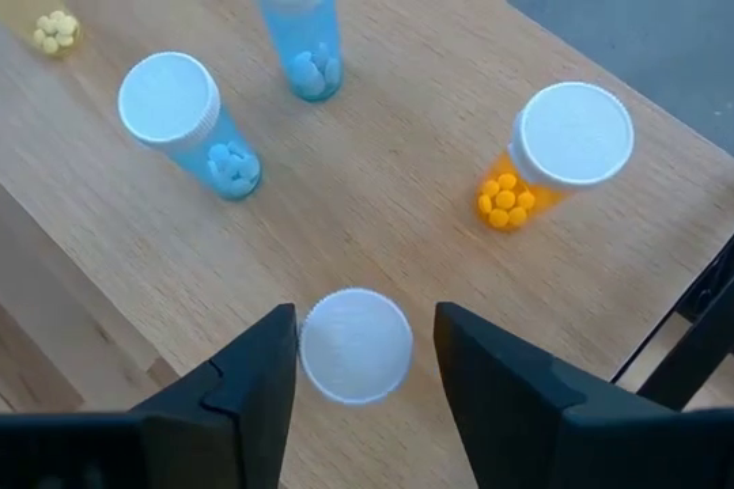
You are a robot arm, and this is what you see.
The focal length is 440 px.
Which half, bottom or top, does the orange bottle at (555, 155) occupy after the frame is given a three-quarter turn anticlockwise? bottom
Would moving the orange bottle at (555, 155) a bit to the left, as the camera sees it, bring it sideways closer to the white-capped bottle at (355, 345)? yes
Trimming the image from the top edge downward, which of the white-capped bottle at (355, 345) or the orange bottle at (555, 155) stays visible longer? the white-capped bottle
